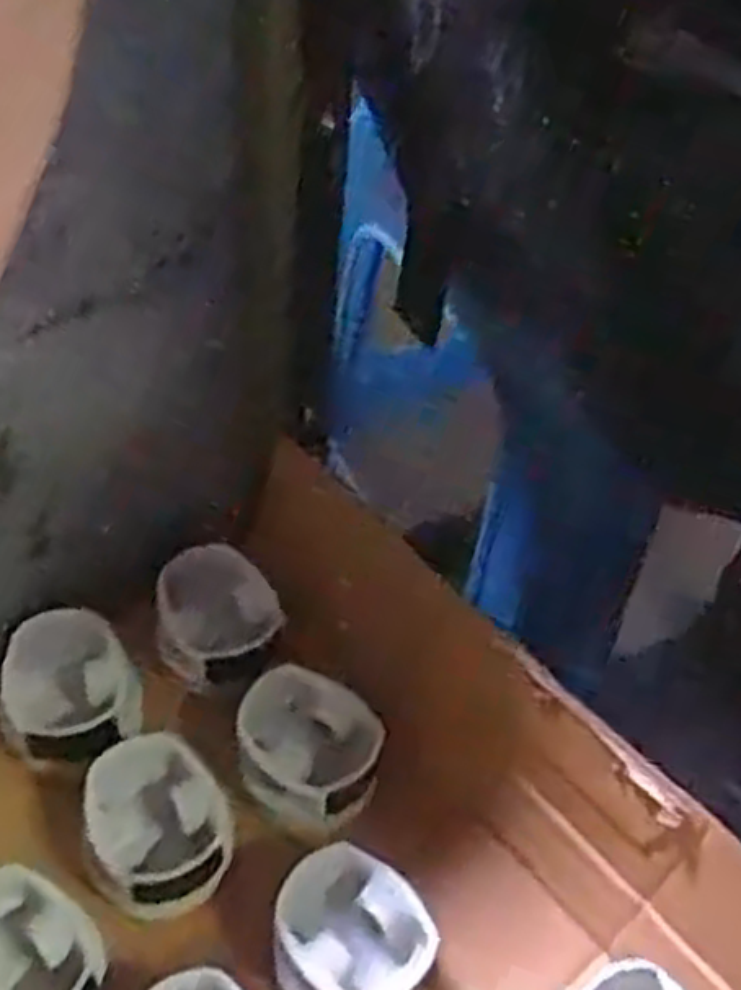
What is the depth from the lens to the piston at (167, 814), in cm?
57.6
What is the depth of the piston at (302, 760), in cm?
60.6
